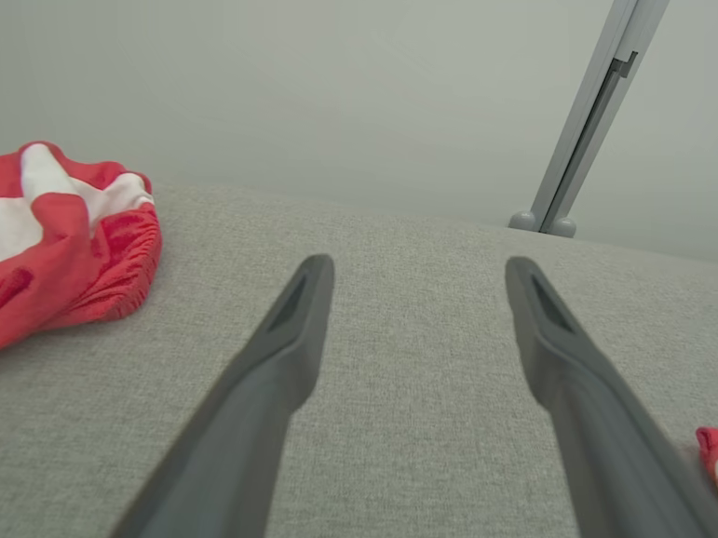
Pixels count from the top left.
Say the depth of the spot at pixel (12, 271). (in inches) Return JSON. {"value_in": 8.5}
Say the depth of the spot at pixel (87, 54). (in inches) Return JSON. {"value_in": 24.5}
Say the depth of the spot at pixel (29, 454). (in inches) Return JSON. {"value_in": 7.8}
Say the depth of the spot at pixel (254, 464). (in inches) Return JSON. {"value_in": 2.8}
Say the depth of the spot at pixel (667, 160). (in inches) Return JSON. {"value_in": 24.2}
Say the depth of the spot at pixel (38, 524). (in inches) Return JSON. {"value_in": 7.1}
